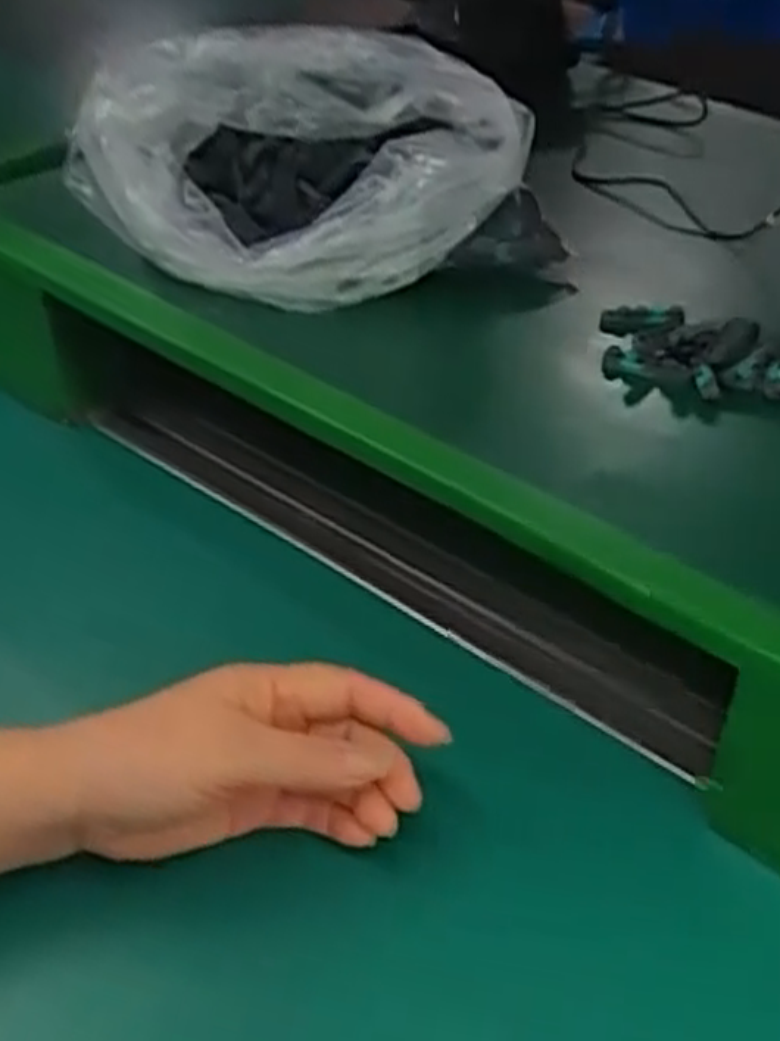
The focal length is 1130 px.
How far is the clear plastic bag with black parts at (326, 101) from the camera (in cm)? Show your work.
Endpoints: (81, 100), (521, 186)
Physical size ≈ 23.3 cm
Size in the image = √((521 - 81)² + (186 - 100)²) = 448 px
Depth = focal length × physical size / size in the image = 1130 × 23.3 / 448 = 58.8 cm
